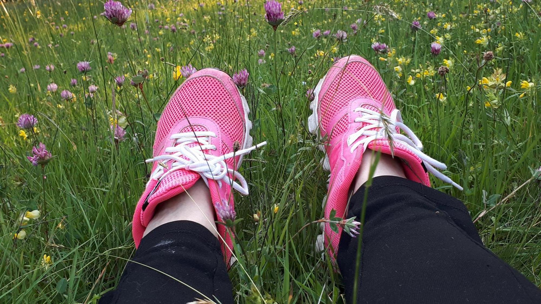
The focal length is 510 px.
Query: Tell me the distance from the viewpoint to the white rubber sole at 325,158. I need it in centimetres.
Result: 55
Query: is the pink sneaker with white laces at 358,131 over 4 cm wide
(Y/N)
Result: Y
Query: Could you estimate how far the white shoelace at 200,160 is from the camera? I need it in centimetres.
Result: 49
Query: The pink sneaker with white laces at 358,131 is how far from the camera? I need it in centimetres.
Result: 51
